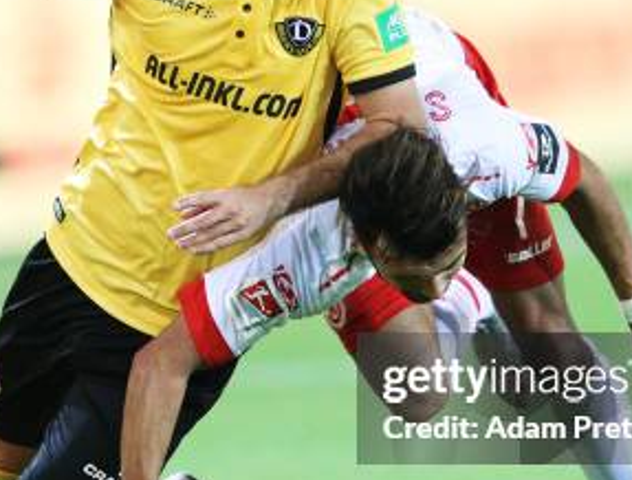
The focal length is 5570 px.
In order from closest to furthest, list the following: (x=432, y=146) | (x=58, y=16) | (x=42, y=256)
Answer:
1. (x=432, y=146)
2. (x=42, y=256)
3. (x=58, y=16)

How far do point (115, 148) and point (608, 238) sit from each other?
146 cm

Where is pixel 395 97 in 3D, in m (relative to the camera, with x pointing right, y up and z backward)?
(0.20, 0.36, -14.09)

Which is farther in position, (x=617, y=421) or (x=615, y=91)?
(x=615, y=91)

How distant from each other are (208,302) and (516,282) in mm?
1919

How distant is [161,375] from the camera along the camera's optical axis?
45.1 ft

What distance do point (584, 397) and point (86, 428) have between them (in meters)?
1.39

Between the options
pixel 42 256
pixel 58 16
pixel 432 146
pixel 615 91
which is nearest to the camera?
pixel 432 146

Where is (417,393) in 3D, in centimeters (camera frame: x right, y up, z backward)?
(28, -43, -1558)

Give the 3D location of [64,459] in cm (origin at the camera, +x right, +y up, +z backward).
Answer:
(-70, -61, -1546)

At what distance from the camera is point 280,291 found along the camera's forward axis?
45.7 ft

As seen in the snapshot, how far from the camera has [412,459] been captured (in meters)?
20.1

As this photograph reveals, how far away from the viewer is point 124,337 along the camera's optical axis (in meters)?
15.4

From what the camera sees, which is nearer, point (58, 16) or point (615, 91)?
point (58, 16)

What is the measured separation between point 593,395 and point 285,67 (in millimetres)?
1554

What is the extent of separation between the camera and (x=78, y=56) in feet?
103

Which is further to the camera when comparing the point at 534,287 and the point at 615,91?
the point at 615,91

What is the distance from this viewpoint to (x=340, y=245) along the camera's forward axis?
14.0 m

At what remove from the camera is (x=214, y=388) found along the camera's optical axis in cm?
1533

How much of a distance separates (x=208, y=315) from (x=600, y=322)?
876 cm

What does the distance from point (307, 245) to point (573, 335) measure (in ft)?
5.84

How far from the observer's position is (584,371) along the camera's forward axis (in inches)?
613

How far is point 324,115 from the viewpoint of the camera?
48.8 ft
